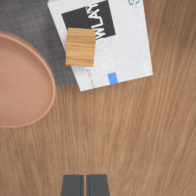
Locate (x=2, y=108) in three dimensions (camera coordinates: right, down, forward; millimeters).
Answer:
(-131, 14, 317)

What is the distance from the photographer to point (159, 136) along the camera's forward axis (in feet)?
1.27

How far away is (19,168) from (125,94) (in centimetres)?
25.2

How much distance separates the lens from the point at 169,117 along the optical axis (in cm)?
36.2

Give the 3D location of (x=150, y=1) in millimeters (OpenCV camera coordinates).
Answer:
(55, -102, 255)

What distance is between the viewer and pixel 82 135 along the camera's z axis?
382 millimetres

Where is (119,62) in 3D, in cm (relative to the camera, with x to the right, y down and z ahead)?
(2.0, -3.3, 22.4)

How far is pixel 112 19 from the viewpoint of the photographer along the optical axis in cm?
19.7

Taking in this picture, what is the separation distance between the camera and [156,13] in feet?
0.86

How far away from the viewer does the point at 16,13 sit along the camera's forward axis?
0.25m

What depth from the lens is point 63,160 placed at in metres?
0.42

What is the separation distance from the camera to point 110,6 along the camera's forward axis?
7.50 inches

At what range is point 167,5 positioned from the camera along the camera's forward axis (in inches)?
10.15
